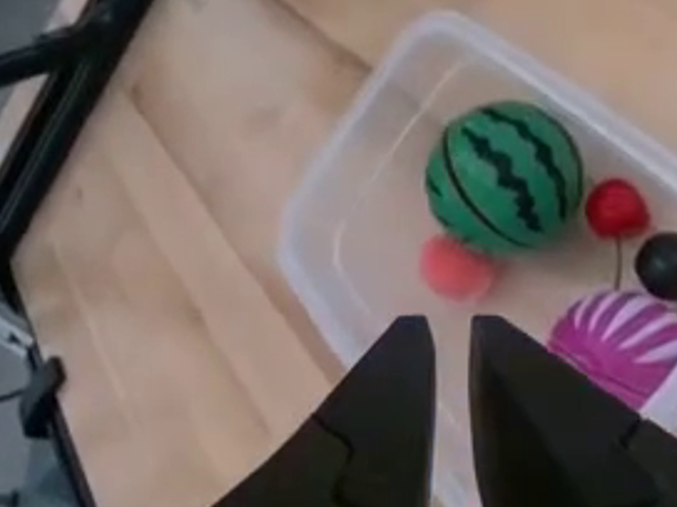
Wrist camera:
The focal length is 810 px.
Compared with panning right, does panning the camera left carry less or more chance of the striped green toy watermelon blocking the middle of the view? Answer: less
Would the striped green toy watermelon have to move rightward in the picture to reach its centre? Answer: no
